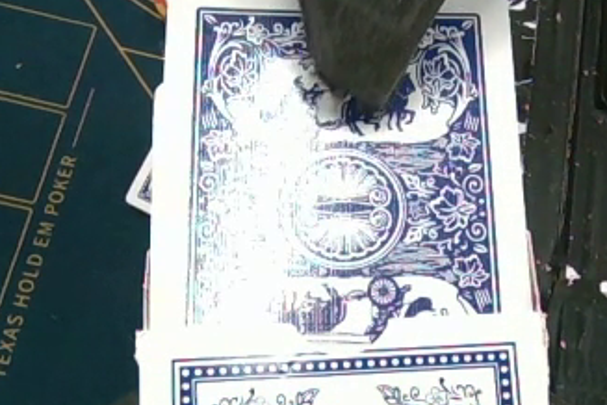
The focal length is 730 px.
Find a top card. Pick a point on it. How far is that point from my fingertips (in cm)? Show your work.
Where the fingertips would meet: pixel (350, 398), depth ≈ 14.9 cm
Top card: pixel (322, 218), depth ≈ 12.3 cm
Forward = object depth - fingertip depth = 12.3 - 14.9 = -2.6 cm
Right of the fingertips ≈ -0.4 cm
Down from the fingertips ≈ -3.3 cm
Total distance = sqrt(forward^2 + right^2 + down^2) = sqrt((-2.6)^2 + (-0.4)^2 + (-3.3)^2) = 4.2 cm
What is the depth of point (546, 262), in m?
0.467
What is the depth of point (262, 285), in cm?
12.0
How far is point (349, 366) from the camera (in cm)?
11.6
